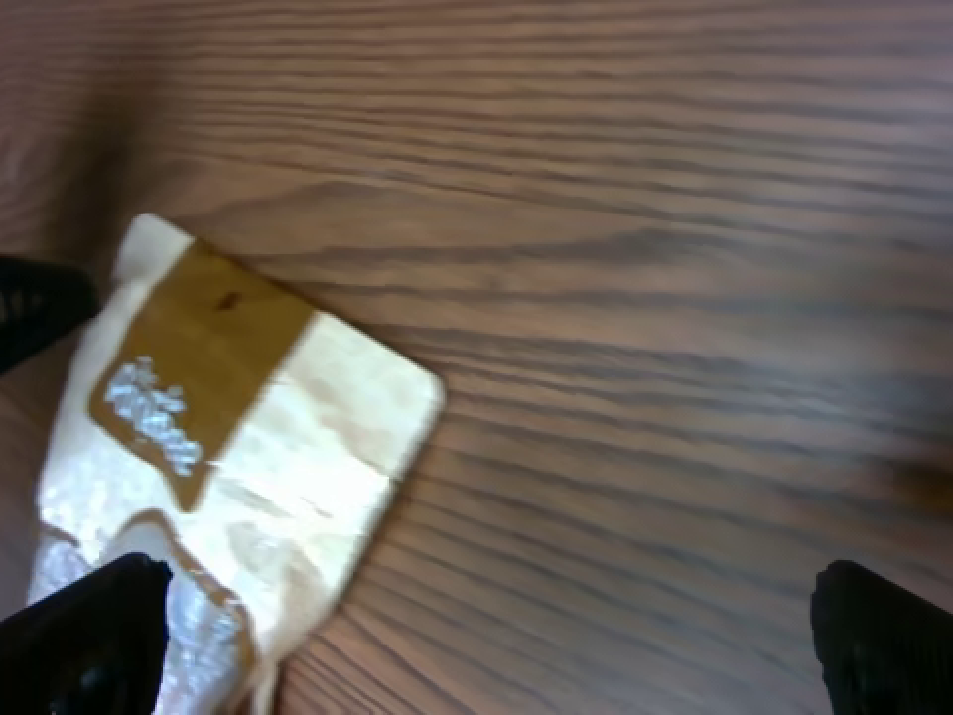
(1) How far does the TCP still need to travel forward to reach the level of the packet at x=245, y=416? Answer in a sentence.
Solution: Along the tool axis, the packet at x=245, y=416 sits beyond the tool tip by 8.7 centimeters.
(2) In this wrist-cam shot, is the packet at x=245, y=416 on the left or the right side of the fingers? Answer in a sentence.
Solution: Relative to the gripper, the packet at x=245, y=416 is on the left.
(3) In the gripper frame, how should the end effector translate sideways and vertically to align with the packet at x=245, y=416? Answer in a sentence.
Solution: The alignment correction needed for the packet at x=245, y=416 in the tool frame is 7.5 centimeters to the left and 2.1 centimeters down.
